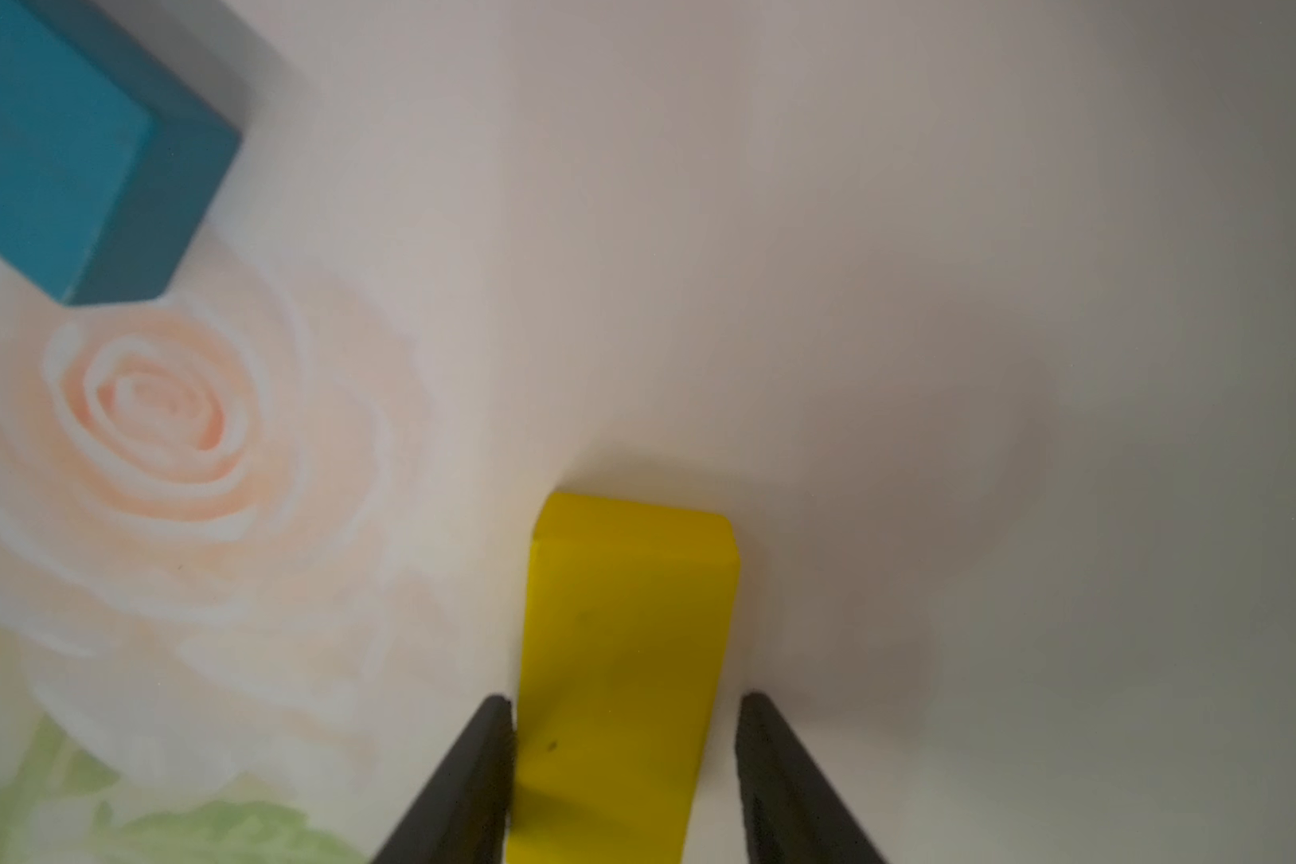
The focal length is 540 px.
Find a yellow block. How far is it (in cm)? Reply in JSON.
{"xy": [635, 570], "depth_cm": 7.6}
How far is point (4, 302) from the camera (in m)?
0.09
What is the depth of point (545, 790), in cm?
8.6
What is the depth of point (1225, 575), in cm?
9.0
